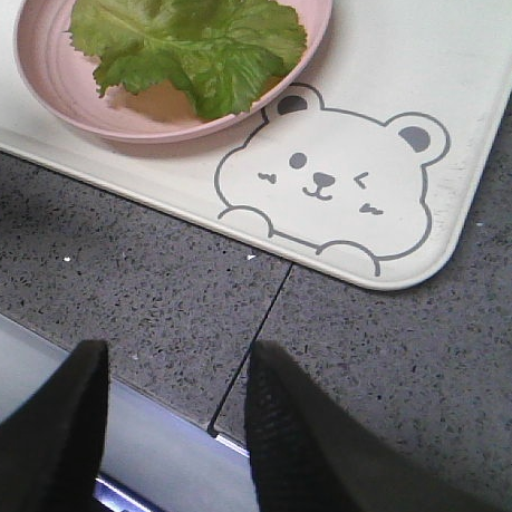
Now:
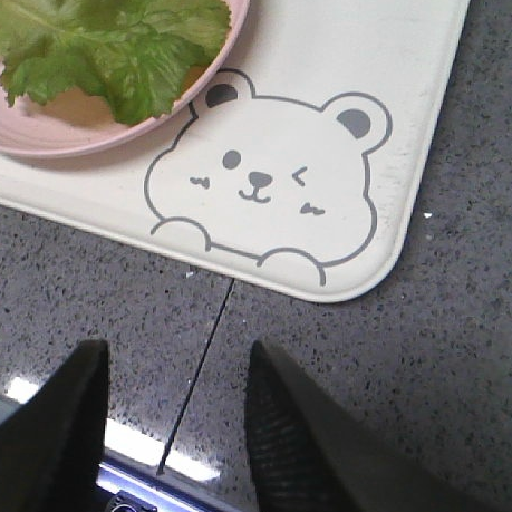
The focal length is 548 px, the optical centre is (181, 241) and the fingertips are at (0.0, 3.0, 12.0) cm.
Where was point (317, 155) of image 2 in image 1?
[378, 163]
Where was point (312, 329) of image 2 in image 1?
[364, 315]
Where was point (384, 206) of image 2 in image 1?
[439, 212]
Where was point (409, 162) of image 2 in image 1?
[465, 176]
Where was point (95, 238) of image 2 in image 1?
[165, 217]
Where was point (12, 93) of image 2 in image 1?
[106, 84]
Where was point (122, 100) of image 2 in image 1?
[203, 100]
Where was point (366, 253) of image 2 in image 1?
[420, 251]
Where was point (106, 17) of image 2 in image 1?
[193, 30]
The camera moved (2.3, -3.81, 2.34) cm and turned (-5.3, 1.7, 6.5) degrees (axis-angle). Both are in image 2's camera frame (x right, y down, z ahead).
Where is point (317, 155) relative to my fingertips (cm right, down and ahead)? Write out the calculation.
In image 1: (378, 163)
Lens distortion: small
Corrected for the turn = (378, 163) rotated by (5.3, -1.7, -6.5) degrees = (350, 90)
Parallax in y = 90 - 155 = -65 px
Pixels from centre = 90 - 241 = -151 px
Depth = (focal length · move down - pixels from centre · move ahead) / parallax = (548 · (-3.81) - (-151) · 2.34) / (-65) = (-2087.88 - (-353.34)) / (-65) = -1734.54 / (-65) = 26.7 cm
Right of the camera = (x - centre x) · depth / focal length = (317 - 181) · 26.7 / 548 = 6.6 cm
Down from the camera = (y - centre y) · depth / focal length = (155 - 241) · 26.7 / 548 = -4.2 cm
From the fingertips = (right, down, depth) - fingertips = (6.6, -4.2, 26.7) - (0.0, 3.0, 12.0) = (6.6, -7.2, 14.7) cm
Would closing now pinch that exact spot? no
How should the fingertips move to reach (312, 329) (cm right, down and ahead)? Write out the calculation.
In image 1: (364, 315)
Lens distortion: small
Corrected for the turn = (364, 315) rotated by (5.3, -1.7, -6.5) degrees = (349, 244)
Parallax in y = 244 - 329 = -85 px
Pixels from centre = 244 - 241 = 3 px
Depth = (focal length · move down - pixels from centre · move ahead) / parallax = (548 · (-3.81) - 3 · 2.34) / (-85) = (-2087.88 - 7.02) / (-85) = -2094.9 / (-85) = 24.6 cm
Right of the camera = (x - centre x) · depth / focal length = (312 - 181) · 24.6 / 548 = 5.9 cm
Down from the camera = (y - centre y) · depth / focal length = (329 - 241) · 24.6 / 548 = 4.0 cm
From the fingertips = (right, down, depth) - fingertips = (5.9, 4.0, 24.6) - (0.0, 3.0, 12.0) = (5.9, 1.0, 12.6) cm
Would closing now pinch that exact spot? no
